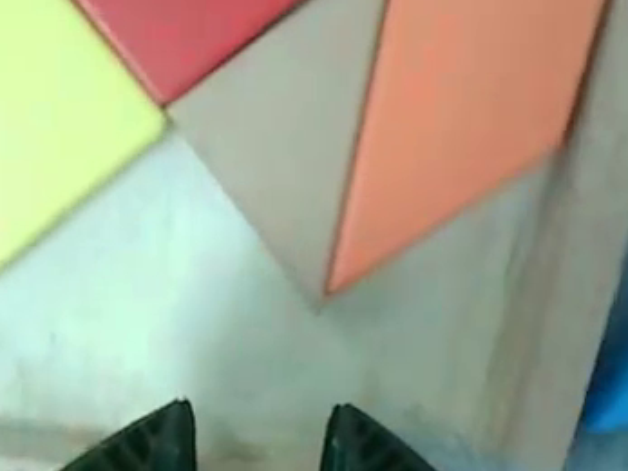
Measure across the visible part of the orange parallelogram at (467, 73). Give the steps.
Actual span: about 2.8 cm
Opposite edges: (376, 46), (572, 106)
Apparent span = sqrt((572 - 376)^2 + (106 - 46)^2) = 205 px
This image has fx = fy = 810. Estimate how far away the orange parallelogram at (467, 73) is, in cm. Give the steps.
Distance from the camera = focal length * actual span / apparent span = 810 * 2.8 / 205 = 11.1 cm
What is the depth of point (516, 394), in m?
0.12
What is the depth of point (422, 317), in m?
0.12
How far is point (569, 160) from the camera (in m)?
0.11
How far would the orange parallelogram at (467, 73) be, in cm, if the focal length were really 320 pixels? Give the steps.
Distance from the camera = focal length * actual span / apparent span = 320 * 2.8 / 205 = 4.4 cm
